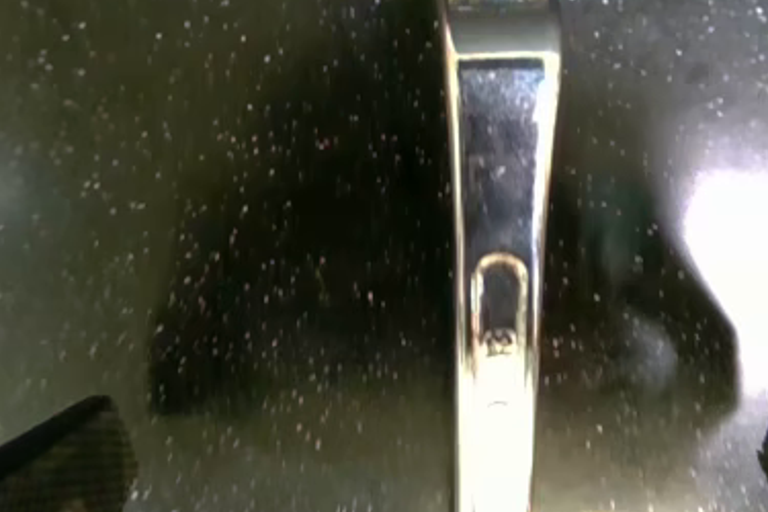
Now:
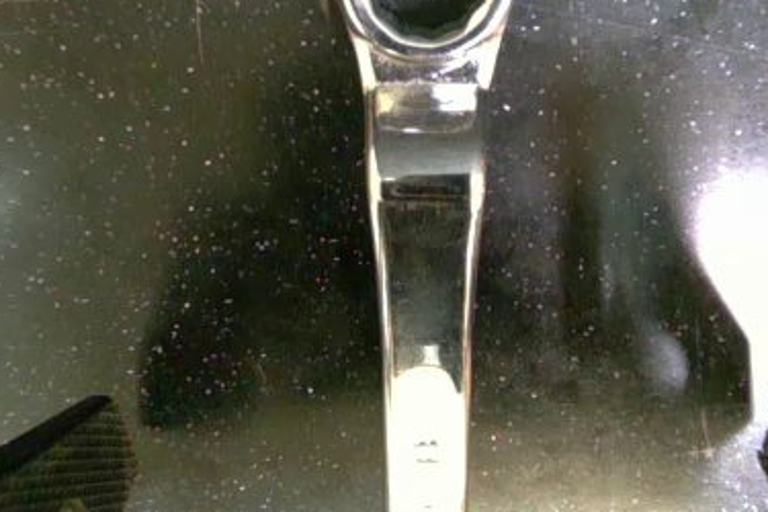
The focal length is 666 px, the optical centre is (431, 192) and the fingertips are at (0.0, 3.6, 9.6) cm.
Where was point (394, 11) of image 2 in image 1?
out of view
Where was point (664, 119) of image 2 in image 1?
[730, 6]
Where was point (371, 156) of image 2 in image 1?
[447, 37]
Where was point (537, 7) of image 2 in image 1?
out of view
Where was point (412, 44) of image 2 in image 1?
out of view
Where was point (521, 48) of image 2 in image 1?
out of view
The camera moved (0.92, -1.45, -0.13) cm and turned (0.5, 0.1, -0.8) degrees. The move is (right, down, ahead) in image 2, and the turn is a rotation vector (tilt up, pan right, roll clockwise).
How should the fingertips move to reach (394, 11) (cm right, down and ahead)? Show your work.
Match in image 1: out of view, so can't triangulate
Estimated depth: about 9.3 cm
Right of the camera = (x - centre x) * depth / focal length = (394 - 431) * 9.3 / 666 = -0.5 cm
Down from the camera = (y - centre y) * depth / focal length = (11 - 192) * 9.3 / 666 = -2.5 cm
Offset = (right, down, depth) - fingertips = (-0.5, -2.5, 9.3) - (0.0, 3.6, 9.6) = (-0.5, -6.1, -0.3) cm
Between the fingers? no
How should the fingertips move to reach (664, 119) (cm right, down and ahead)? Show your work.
Match in image 1: (730, 6)
Lens distortion: small
Without the rotation = (730, 6) rotated by (-0.5, -0.1, 0.8) degrees = (730, 17)
Shift in y = 17 - 119 = -102 px
Pixels from centre = 17 - 192 = -175 px
Depth = (focal length * move down - pixels from centre * move ahead) / shift = (666 * (-1.45) - (-175) * (-0.13)) / (-102) = (-965.7 - 22.75) / (-102) = -988.45 / (-102) = 9.7 cm
Right of the camera = (x - centre x) * depth / focal length = (664 - 431) * 9.7 / 666 = 3.4 cm
Down from the camera = (y - centre y) * depth / focal length = (119 - 192) * 9.7 / 666 = -1.1 cm
Offset = (right, down, depth) - fingertips = (3.4, -1.1, 9.7) - (0.0, 3.6, 9.6) = (3.4, -4.7, 0.1) cm
Between the fingers? no
